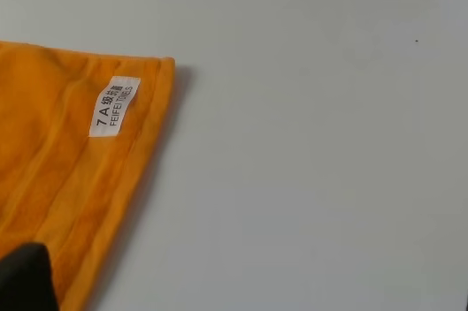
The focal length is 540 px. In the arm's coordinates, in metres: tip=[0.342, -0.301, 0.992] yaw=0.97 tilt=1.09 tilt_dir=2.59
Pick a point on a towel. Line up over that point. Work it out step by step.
Towel: pixel (30, 154)
Where the gripper would land: below the picture
Error right in the picture ≈ -0.198 m
Error up in the picture ≈ 0.227 m
Picture right, in the arm's axes = (cos(yaw), sin(yaw)) = (cos(0.97), sin(0.97)) = (0.565, 0.825)
Picture up, in the arm's axes = (-sin(yaw), cos(yaw)) = (-0.825, 0.565)
Move = error right × picture right + error up × picture up = -0.198 × (0.565, 0.825) + 0.227 × (-0.825, 0.565) = (-0.299, -0.035) m
Goal = tip + move = (0.342, -0.301) + (-0.299, -0.035) = (0.043, -0.336) m
Distance to move = √((-0.299)² + (-0.035)²) = 0.301 m
Lined up before moving (within 0.02 m)? 0.301 ≥ 0.02, so no
